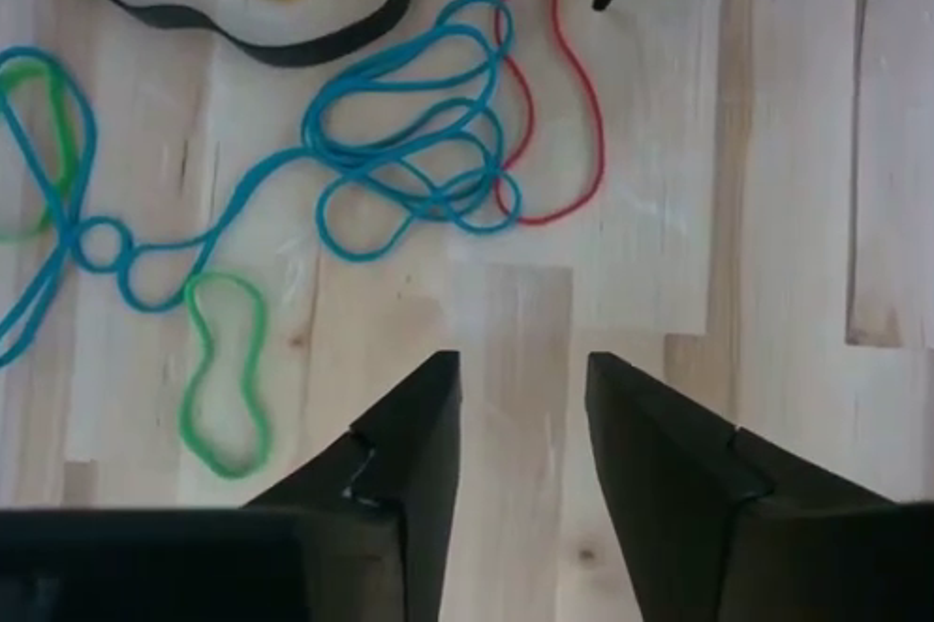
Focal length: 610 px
If the gripper were to line up with the black strip, would it shift left or right? Answer: Left.
What's the depth of the black strip in this frame? Answer: 22.1 centimeters.
